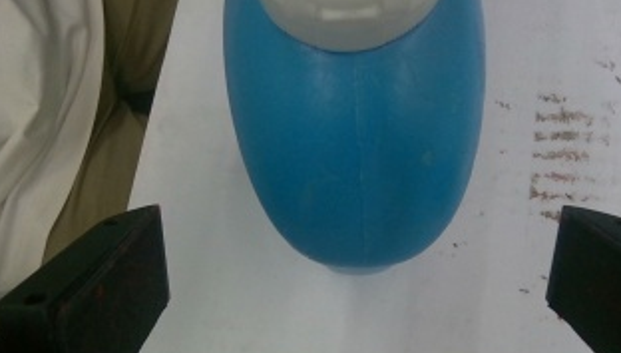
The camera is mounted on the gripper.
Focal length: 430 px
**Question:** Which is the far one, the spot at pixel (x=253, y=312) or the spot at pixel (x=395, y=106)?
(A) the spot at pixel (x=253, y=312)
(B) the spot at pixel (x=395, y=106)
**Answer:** A

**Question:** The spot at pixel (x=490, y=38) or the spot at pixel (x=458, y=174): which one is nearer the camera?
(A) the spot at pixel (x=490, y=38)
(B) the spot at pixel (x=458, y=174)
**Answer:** B

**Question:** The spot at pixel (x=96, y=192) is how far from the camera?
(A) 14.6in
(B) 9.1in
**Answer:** A

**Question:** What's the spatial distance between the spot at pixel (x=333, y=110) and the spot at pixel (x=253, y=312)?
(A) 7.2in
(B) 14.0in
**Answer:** A

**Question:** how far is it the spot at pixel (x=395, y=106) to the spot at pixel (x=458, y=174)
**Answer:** 0.8in

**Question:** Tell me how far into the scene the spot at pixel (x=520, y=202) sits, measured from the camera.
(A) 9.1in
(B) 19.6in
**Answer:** A

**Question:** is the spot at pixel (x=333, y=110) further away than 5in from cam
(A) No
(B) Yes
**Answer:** A

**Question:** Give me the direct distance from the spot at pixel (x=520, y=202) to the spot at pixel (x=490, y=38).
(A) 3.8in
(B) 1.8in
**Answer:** A

